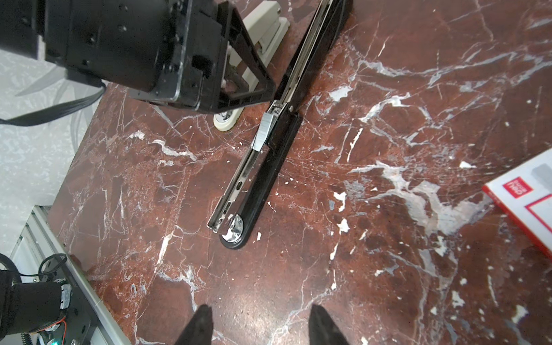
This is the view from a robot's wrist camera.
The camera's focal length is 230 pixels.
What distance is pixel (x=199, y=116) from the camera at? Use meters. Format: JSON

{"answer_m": 0.331}

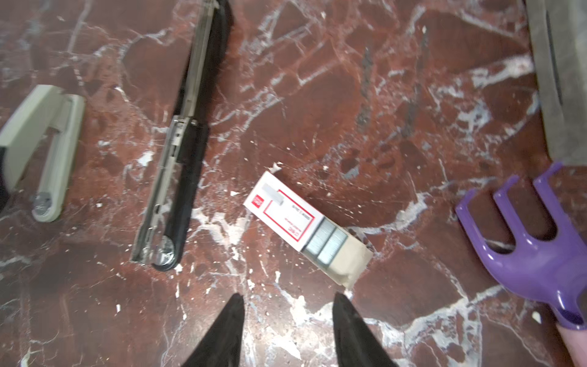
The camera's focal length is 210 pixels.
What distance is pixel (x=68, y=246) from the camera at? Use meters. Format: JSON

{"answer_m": 0.250}

